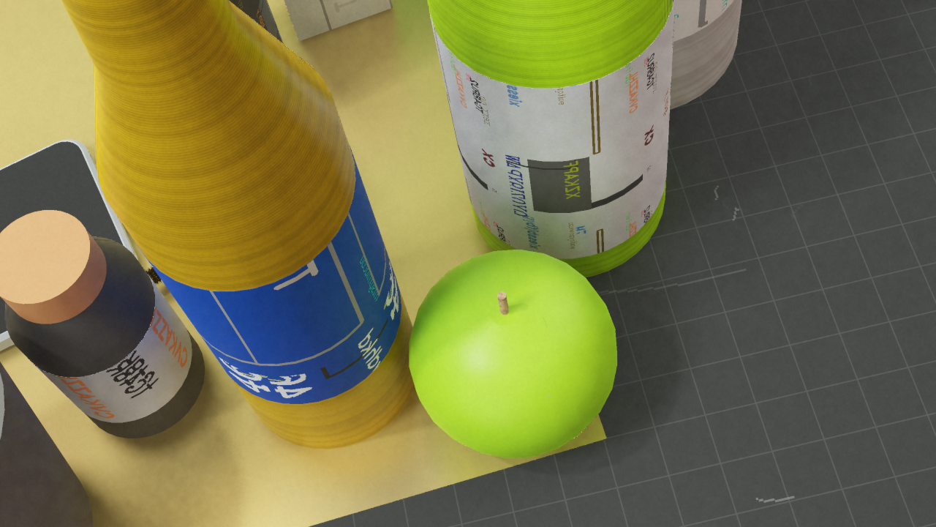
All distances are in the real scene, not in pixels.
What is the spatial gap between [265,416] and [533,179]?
114 millimetres

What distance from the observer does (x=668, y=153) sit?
1.498ft

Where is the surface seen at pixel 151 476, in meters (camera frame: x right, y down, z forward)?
(-0.104, 0.070, 0.420)

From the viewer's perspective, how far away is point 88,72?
50.3 centimetres

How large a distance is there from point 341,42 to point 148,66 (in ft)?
0.791

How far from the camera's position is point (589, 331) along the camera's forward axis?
37.2 centimetres

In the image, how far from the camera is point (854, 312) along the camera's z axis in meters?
0.420

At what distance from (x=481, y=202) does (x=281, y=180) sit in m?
0.134

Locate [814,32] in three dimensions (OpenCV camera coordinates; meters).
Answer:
(0.129, -0.086, 0.474)

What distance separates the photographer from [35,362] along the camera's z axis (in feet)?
1.241

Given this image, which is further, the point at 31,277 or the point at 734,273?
the point at 734,273

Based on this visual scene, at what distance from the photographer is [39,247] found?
1.184ft

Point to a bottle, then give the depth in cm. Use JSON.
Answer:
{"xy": [97, 326], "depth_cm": 36.9}

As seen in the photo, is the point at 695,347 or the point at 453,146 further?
the point at 453,146

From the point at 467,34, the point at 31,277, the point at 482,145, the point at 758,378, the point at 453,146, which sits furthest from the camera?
the point at 453,146

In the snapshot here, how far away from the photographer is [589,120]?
355 mm

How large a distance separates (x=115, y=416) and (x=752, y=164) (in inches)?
9.16

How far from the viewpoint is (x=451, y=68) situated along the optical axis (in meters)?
0.357
